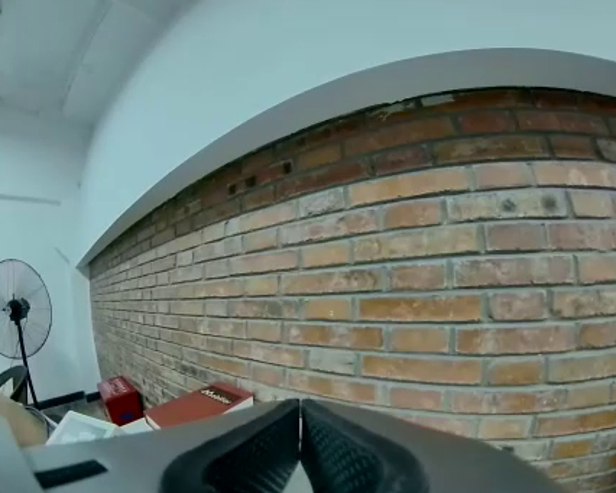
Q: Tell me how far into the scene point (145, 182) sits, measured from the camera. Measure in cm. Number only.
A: 64.5
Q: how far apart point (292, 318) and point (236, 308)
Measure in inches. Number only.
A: 7.2
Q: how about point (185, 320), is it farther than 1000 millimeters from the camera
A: no
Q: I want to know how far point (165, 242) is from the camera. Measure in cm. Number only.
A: 78.8
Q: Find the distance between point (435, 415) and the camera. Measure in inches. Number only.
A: 11.7
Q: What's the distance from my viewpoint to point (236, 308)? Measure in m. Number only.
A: 0.558
